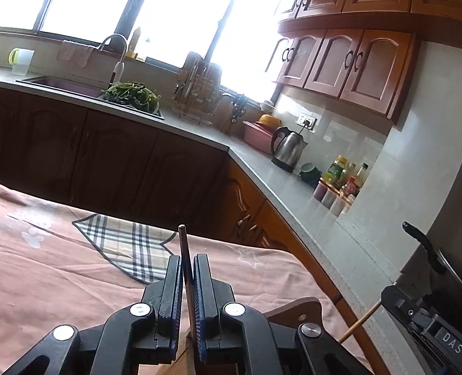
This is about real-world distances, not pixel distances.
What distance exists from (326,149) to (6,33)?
2.279m

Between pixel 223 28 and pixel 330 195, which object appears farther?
pixel 223 28

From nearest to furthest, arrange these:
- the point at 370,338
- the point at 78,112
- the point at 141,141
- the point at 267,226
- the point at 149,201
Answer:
the point at 370,338 < the point at 267,226 < the point at 78,112 < the point at 141,141 < the point at 149,201

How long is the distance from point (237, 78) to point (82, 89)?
3.813 ft

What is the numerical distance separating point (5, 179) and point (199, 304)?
4.603 ft

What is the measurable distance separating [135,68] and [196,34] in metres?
0.569

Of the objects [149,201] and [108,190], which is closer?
[108,190]

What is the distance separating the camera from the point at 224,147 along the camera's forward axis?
1253 mm

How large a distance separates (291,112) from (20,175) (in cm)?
182.8

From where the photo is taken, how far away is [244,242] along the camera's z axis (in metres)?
0.930

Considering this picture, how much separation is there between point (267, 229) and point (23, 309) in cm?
75.2

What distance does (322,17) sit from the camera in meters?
1.056

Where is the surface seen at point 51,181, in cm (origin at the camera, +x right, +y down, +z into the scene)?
(-89.1, -4.1, 101.9)

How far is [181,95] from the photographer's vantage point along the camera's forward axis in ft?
4.632

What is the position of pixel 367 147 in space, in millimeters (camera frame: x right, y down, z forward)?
(720, -206, 1155)

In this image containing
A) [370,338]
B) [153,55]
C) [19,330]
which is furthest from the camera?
[153,55]

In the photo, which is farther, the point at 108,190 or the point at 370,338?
the point at 108,190

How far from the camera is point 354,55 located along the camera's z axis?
96.5 cm

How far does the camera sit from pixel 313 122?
1.568 metres

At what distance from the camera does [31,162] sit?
938 millimetres

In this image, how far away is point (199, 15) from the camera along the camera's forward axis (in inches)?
61.13

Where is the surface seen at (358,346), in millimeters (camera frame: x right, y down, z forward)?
(279, 311, 386)

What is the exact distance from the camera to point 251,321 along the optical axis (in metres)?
0.075
